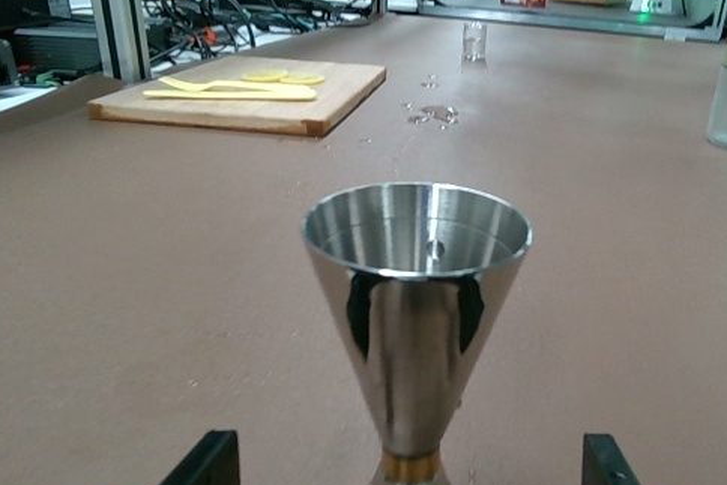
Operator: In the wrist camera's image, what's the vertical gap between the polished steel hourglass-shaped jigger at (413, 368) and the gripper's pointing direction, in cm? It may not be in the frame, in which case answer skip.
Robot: 3.7 centimeters up
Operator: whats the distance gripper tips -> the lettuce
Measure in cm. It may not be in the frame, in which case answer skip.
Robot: skip
